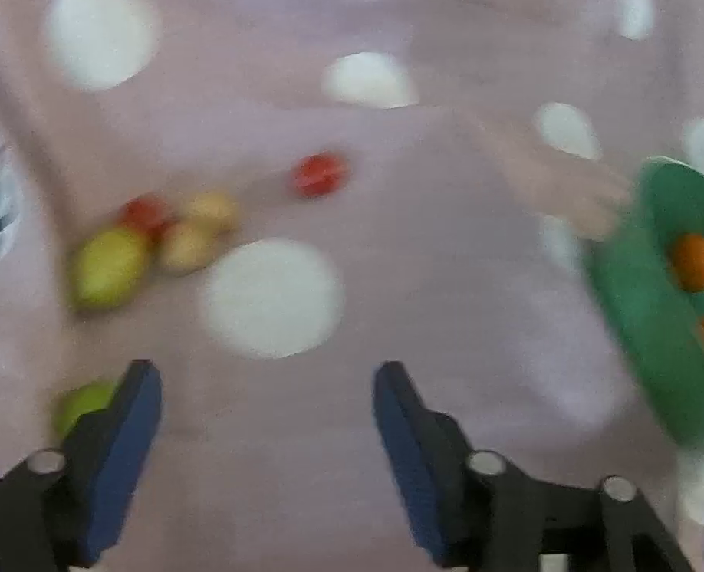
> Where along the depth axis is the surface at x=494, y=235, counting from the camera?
27.8 centimeters.
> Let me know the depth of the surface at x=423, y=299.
25.9 centimeters.
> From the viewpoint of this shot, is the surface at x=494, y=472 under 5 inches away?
Yes.
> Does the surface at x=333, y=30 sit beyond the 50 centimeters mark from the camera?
No.
